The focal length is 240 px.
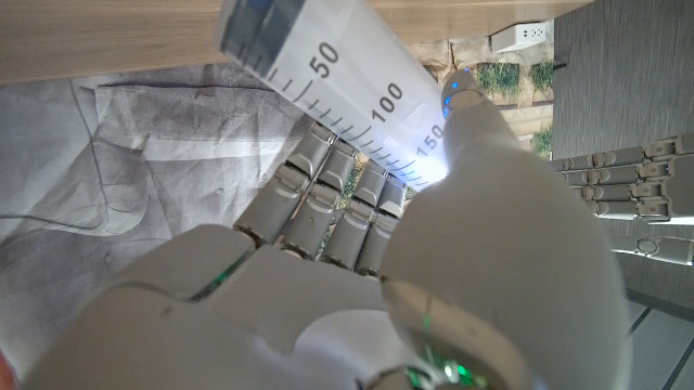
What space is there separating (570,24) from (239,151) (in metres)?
2.024

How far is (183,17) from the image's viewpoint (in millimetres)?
278

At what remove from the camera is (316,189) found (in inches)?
4.38

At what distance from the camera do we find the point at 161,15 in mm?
265

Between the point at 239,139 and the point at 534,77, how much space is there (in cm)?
91.1

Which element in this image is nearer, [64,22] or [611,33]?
[64,22]

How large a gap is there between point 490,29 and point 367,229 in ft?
2.510

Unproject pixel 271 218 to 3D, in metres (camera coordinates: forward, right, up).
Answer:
(0.095, -0.031, -0.005)

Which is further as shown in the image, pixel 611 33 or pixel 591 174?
pixel 611 33

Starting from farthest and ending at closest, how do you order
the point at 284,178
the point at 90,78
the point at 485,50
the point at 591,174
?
the point at 485,50, the point at 90,78, the point at 591,174, the point at 284,178

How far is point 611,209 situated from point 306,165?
1.223ft

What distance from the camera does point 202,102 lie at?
0.430 metres

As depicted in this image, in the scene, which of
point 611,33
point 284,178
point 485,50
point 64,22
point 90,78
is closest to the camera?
point 284,178

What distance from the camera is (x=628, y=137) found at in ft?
4.458

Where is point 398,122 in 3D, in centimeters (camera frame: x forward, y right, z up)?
(10.4, 2.0, 3.2)

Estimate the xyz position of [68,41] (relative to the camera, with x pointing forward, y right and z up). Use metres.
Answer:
(0.272, -0.316, 0.168)

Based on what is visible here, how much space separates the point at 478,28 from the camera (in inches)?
23.71

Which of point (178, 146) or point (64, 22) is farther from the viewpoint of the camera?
point (178, 146)

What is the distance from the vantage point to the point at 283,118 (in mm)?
504

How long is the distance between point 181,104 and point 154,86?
0.142 feet

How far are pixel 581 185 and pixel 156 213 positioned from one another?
25.10 inches

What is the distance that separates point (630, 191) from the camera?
27.2cm

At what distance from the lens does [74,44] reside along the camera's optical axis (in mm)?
281
